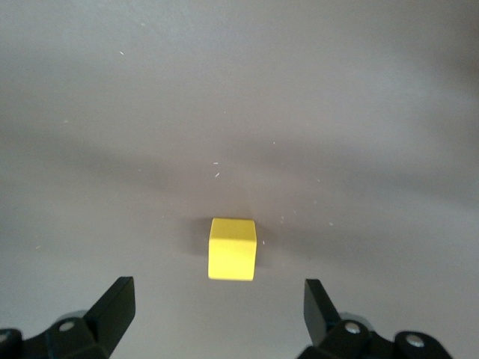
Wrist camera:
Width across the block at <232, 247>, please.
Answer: 0.048 meters.
